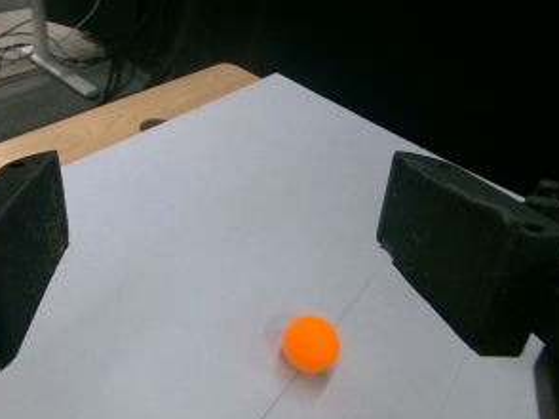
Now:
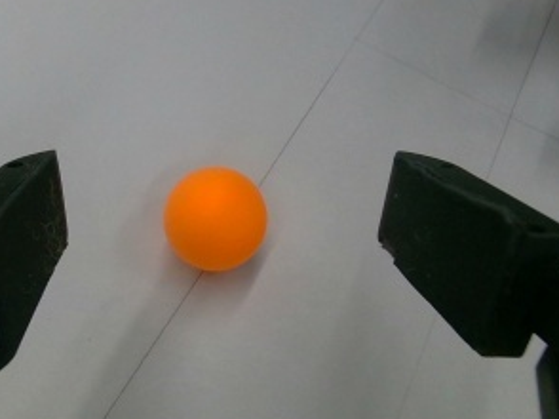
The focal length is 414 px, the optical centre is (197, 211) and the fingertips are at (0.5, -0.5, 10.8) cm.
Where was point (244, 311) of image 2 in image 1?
[322, 400]
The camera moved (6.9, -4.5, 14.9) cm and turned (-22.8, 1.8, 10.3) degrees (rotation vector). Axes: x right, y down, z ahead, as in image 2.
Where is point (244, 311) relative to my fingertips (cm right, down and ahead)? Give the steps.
In image 1: (322, 400)
Lens distortion: small
With the camera's turn undone = (322, 400) rotated by (22.8, -1.8, -10.3) degrees = (313, 202)
Disparity in y = 202 − 311 = -109 px
Pixels from centre = 202 − 211 = -9 px
Depth = (focal length × move down − pixels from centre × move ahead) / disparity = (414 × (-4.5) − (-9) × 14.9) / (-109) = (-1863 − (-134.1)) / (-109) = -1728.9 / (-109) = 15.9 cm
Right of the camera = (x − centre x) × depth / focal length = (244 − 197) × 15.9 / 414 = 1.8 cm
Down from the camera = (y − centre y) × depth / focal length = (311 − 211) × 15.9 / 414 = 3.8 cm
Offset = (right, down, depth) − fingertips = (1.8, 3.8, 15.9) − (0.5, -0.5, 10.8) = (1.3, 4.3, 5.1) cm
Between the fingers? no
